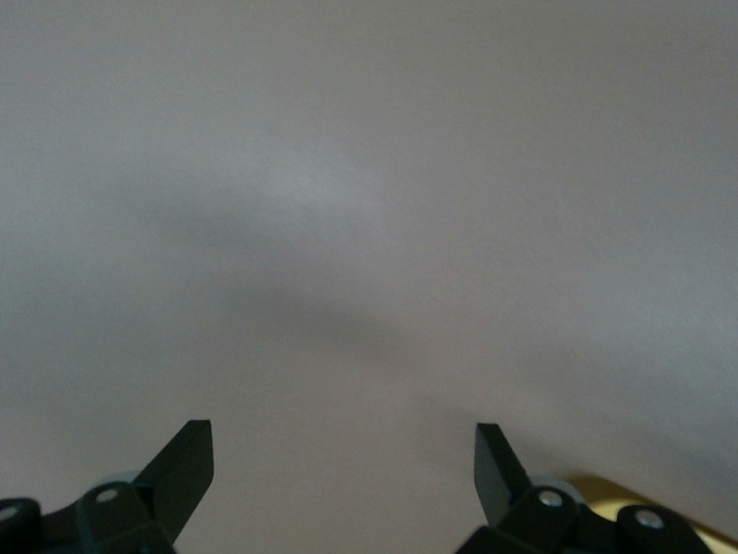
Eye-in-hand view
In this image, the depth of point [163, 274] is roughly 36.2 centimeters.
Along the camera's viewing axis, point [505, 316] is 29.2 centimeters out.
Point [709, 517] is at a depth of 26.4 centimeters.
In this image, the depth of point [231, 119] is roughly 34.6 centimeters.
The direct distance between point [462, 236] and point [709, 517] works out to 22.3 centimeters.
The real-world distance between point [505, 316] and point [560, 266] is approximately 4.7 centimeters.
